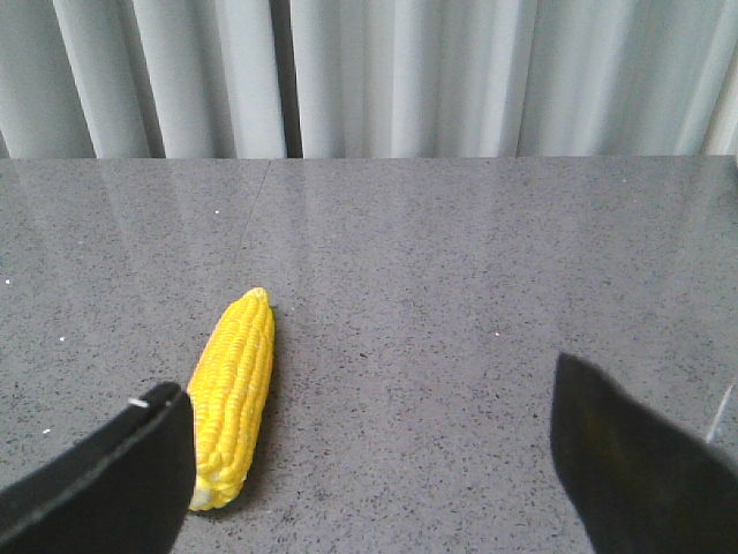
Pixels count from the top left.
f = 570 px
(1) What is the distance that the fingertips are from the corn? Tell me briefly.
Solution: Around 22.9 centimeters to the corn.
